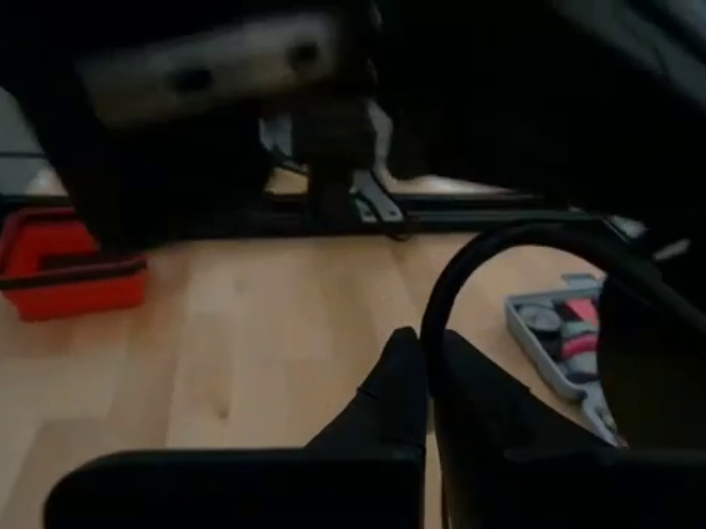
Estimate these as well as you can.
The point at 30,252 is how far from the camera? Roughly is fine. About 467 millimeters.
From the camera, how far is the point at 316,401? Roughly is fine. About 379 millimeters.
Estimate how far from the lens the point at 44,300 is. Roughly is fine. About 417 millimeters.
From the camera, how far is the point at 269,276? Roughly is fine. About 508 millimeters.
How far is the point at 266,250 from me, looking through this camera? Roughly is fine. About 546 millimeters.
